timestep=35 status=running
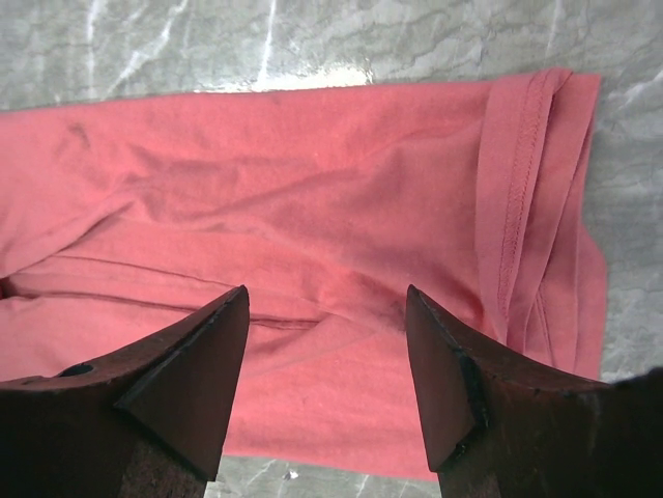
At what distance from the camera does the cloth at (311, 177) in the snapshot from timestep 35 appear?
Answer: 21.2 cm.
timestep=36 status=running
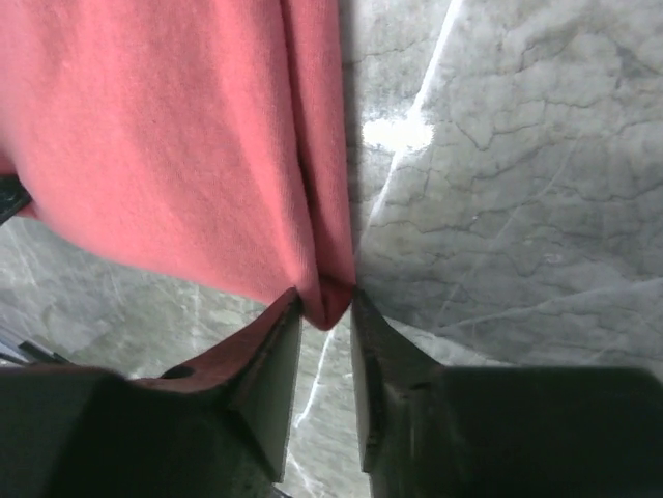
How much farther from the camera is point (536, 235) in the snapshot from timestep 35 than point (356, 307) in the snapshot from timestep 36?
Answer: 6.1 cm.
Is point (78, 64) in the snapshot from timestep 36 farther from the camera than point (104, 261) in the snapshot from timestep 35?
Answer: No.
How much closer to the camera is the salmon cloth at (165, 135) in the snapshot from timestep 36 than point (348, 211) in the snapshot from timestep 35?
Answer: 7.2 cm.
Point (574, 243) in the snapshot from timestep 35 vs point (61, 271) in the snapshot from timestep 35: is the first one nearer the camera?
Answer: Yes.
